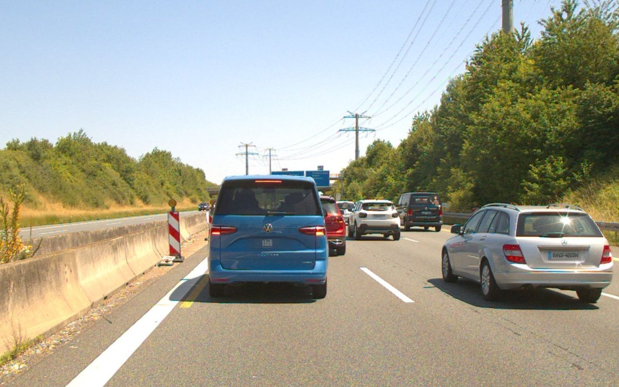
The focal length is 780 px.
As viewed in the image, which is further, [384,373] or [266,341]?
[266,341]

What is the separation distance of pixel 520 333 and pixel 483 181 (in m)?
49.1

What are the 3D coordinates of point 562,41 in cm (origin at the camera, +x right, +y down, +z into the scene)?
(1733, -990, 5377)

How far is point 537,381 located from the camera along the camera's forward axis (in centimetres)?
664

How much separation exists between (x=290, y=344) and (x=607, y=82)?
46445 millimetres

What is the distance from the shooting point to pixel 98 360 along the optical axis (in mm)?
7294

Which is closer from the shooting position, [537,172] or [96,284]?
[96,284]

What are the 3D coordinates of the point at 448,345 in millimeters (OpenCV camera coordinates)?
(1471, 1533, 8259)

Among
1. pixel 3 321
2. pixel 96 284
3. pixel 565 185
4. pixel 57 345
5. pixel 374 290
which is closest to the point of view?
pixel 3 321

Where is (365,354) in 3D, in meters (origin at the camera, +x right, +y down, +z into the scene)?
(0.55, 1.53, 7.75)

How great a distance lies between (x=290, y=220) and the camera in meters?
11.7

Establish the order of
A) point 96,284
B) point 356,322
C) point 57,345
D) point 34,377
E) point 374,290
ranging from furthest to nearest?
point 374,290 → point 96,284 → point 356,322 → point 57,345 → point 34,377

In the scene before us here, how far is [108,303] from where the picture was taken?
1127 centimetres

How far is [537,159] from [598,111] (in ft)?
13.9

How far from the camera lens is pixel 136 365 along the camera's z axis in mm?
7141

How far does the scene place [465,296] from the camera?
1251 centimetres

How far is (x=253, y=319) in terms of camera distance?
9970mm

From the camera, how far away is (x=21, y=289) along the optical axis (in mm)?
8046

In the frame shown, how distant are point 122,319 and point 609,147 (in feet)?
135

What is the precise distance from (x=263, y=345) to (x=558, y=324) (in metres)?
4.00

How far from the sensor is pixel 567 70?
5434 cm

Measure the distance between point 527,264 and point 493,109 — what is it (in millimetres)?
46082
